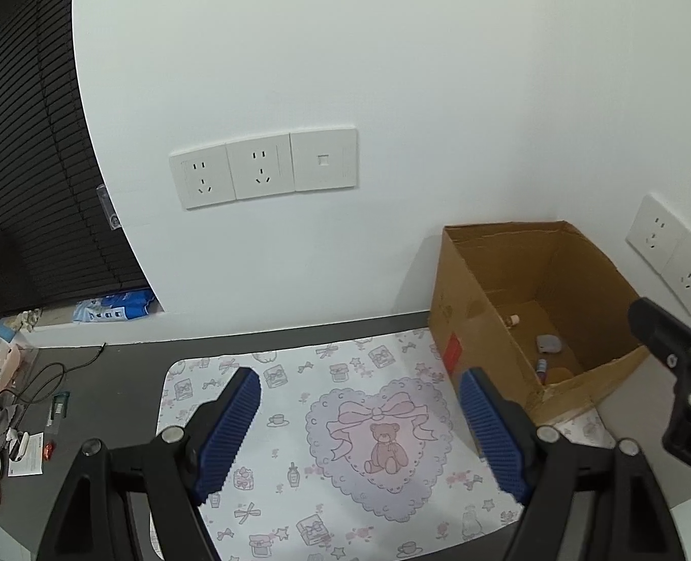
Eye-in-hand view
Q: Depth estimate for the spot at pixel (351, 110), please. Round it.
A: 36 cm.
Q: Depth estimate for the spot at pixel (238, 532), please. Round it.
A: 32 cm.
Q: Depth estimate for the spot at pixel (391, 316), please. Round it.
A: 62 cm.
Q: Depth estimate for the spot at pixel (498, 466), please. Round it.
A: 7 cm.
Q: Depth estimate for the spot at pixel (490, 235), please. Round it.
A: 48 cm.
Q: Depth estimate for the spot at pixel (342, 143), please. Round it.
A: 38 cm.
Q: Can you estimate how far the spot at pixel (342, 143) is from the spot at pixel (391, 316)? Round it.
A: 36 cm.
